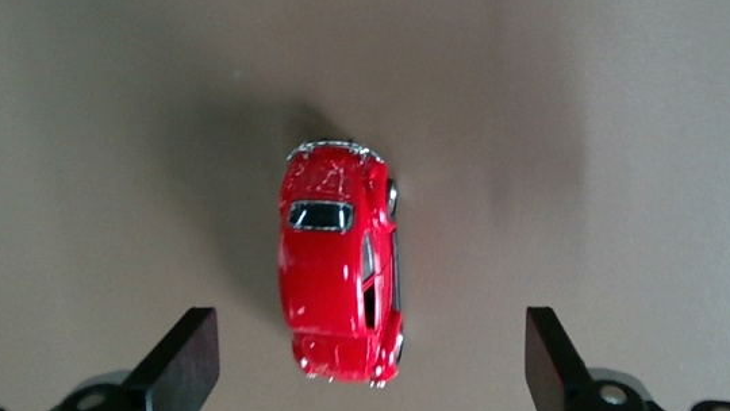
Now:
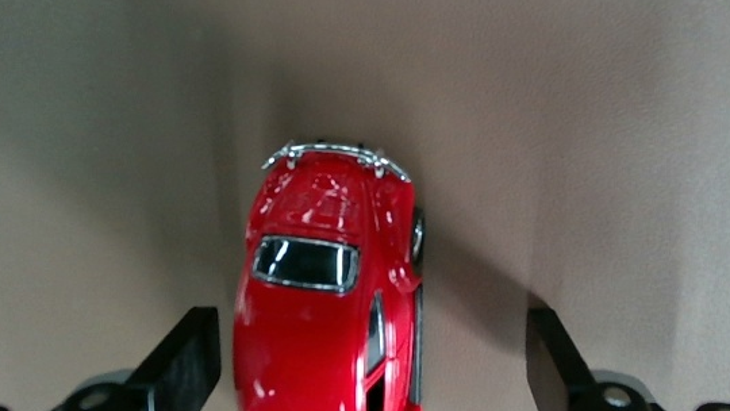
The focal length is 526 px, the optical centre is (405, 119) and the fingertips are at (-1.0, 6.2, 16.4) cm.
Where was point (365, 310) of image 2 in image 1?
[359, 243]
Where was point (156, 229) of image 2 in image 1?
[211, 208]
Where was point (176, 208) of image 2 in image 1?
[226, 192]
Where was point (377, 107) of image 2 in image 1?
[361, 114]
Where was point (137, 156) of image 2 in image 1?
[197, 158]
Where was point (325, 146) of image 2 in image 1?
[325, 143]
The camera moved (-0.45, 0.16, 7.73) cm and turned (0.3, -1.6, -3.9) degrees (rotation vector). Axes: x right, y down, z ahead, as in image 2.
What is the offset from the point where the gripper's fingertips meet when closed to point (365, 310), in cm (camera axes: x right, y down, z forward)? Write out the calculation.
Same point in image 1: (359, 243)
Lens distortion: small
With the camera's turn undone = (359, 243) rotated by (-0.3, 1.6, 3.9) degrees = (365, 243)
Shift in y = 243 - 310 = -67 px
Pixels from centre = 243 - 119 = 124 px
Depth = (focal length * move down - pixels from centre * move ahead) / shift = (526 * 0.16 - 124 * 7.73) / (-67) = (84.16 - 958.52) / (-67) = -874.36 / (-67) = 13.1 cm
Right of the camera = (x - centre x) * depth / focal length = (365 - 405) * 13.1 / 526 = -1.0 cm
Down from the camera = (y - centre y) * depth / focal length = (310 - 119) * 13.1 / 526 = 4.8 cm
From the fingertips = (right, down, depth) - fingertips = (-1.0, 4.8, 13.1) - (-1.0, 6.2, 16.4) = (0.0, -1.4, -3.3) cm
Is that point where the fingertips would close? maybe
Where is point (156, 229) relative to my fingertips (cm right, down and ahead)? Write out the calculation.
Same point in image 1: (211, 208)
Lens distortion: small
With the camera's turn undone = (211, 208) rotated by (-0.3, 1.6, 3.9) degrees = (222, 197)
Shift in x = 222 - 156 = 66 px
Pixels from centre = 222 - 405 = -183 px
Depth = (focal length * move right - pixels from centre * move ahead) / shift = (526 * (-0.45) - (-183) * 7.73) / 66 = (-236.7 - (-1414.59)) / 66 = 1177.89 / 66 = 17.8 cm
Right of the camera = (x - centre x) * depth / focal length = (156 - 405) * 17.8 / 526 = -8.4 cm
Down from the camera = (y - centre y) * depth / focal length = (229 - 119) * 17.8 / 526 = 3.7 cm
From the fingertips = (right, down, depth) - fingertips = (-8.4, 3.7, 17.8) - (-1.0, 6.2, 16.4) = (-7.4, -2.5, 1.4) cm
Is that point where the fingertips would close? no
